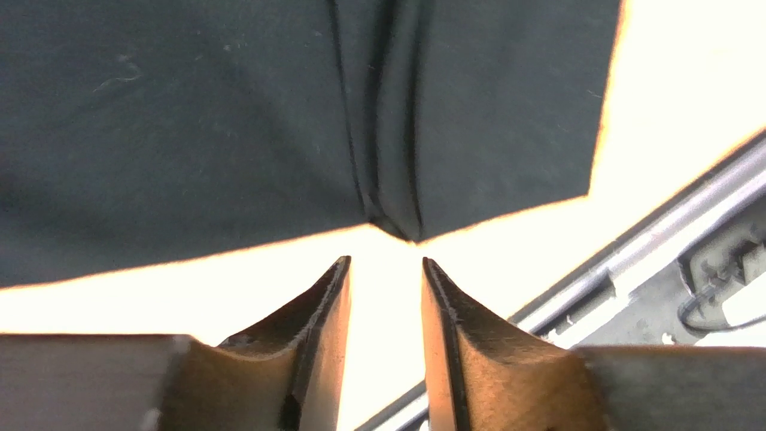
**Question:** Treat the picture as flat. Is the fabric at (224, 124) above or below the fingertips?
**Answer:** above

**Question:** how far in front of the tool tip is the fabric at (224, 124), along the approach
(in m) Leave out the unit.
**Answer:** 0.042

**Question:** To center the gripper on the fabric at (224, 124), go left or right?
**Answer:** left

